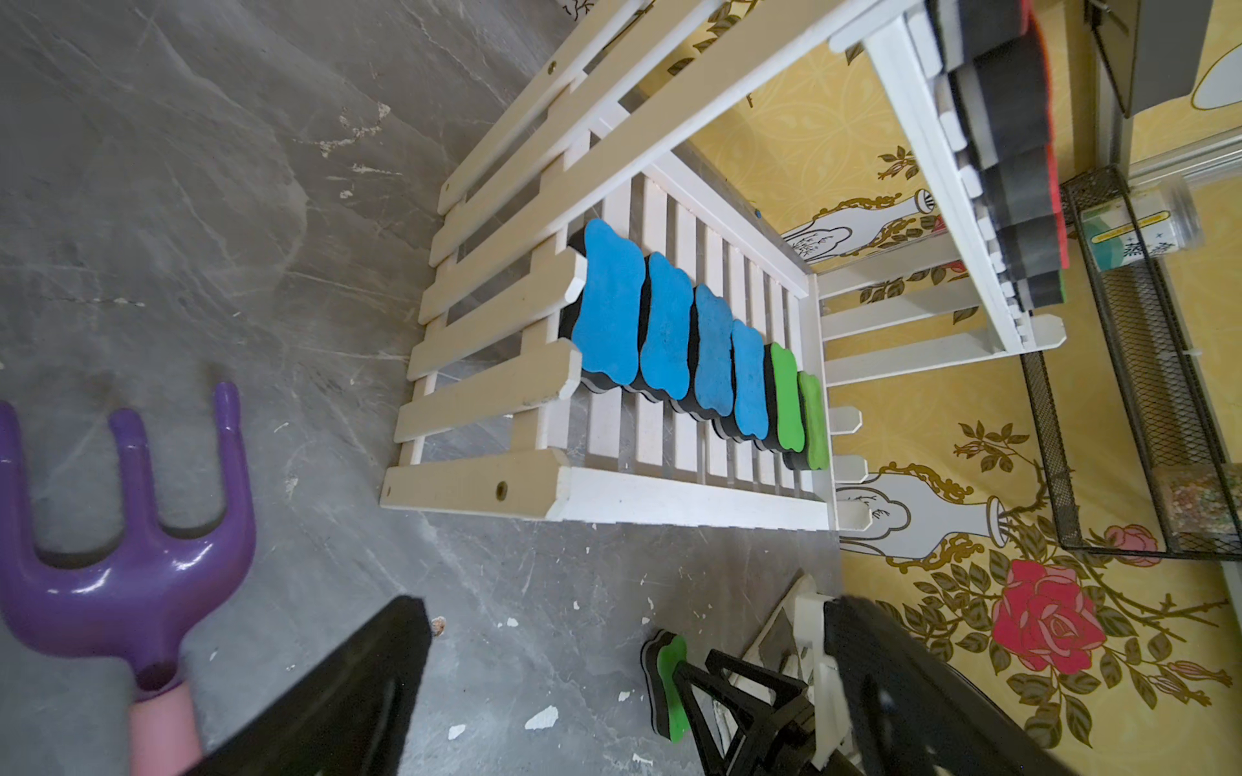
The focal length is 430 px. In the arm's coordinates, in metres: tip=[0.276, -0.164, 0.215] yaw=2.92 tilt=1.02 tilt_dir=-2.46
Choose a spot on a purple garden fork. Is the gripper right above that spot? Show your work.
Purple garden fork: at (123, 607)
Spot straight below the gripper: (355, 550)
Offset right in the picture ≈ -0.083 m
Offset up in the picture ≈ -0.015 m
Picture right, in the arm's axes = (cos(yaw), sin(yaw)) = (cos(2.92), sin(2.92)) = (-0.976, 0.220)
Picture up, in the arm's axes = (-sin(yaw), cos(yaw)) = (-0.220, -0.976)
Move = offset right × picture right + offset up × picture up = -0.083 × (-0.976, 0.220) + (-0.015) × (-0.220, -0.976) = (0.084, -0.004) m
Target = tip + move = (0.276, -0.164) + (0.084, -0.004) = (0.360, -0.168) m
Distance to move = √(0.084² + (-0.004)²) = 0.084 m
Lined up (within 0.02 m)? 0.084 ≥ 0.02, so no
